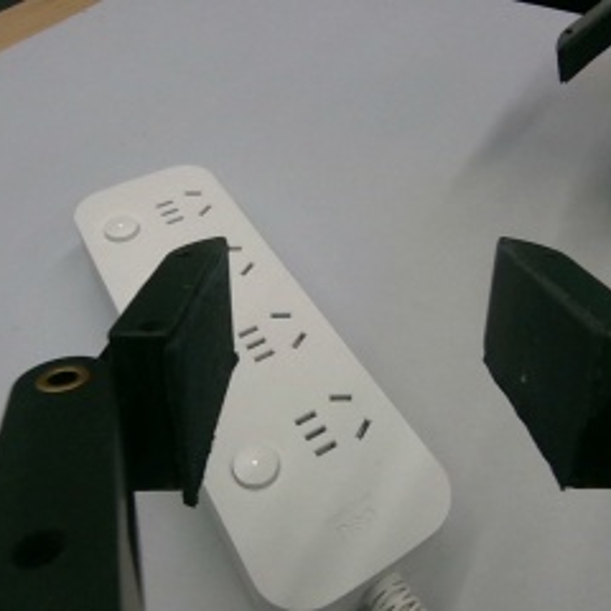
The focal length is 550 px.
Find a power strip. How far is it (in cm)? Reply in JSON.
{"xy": [324, 482], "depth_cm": 17.2}
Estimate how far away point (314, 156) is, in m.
0.331
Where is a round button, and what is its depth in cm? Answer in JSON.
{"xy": [258, 459], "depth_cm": 17.4}
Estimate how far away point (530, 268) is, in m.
0.097
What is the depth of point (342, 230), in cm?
28.9
